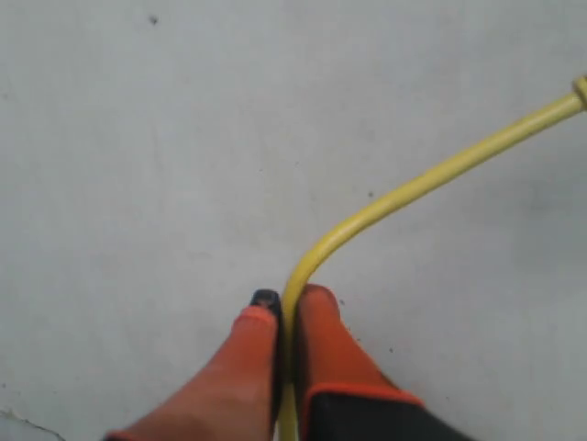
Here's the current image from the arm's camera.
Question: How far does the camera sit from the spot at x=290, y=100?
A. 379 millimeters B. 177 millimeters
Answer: B

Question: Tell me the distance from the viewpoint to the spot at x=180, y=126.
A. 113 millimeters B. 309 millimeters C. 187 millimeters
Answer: C

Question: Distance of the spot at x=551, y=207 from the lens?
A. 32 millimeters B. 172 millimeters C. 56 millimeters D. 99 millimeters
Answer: B

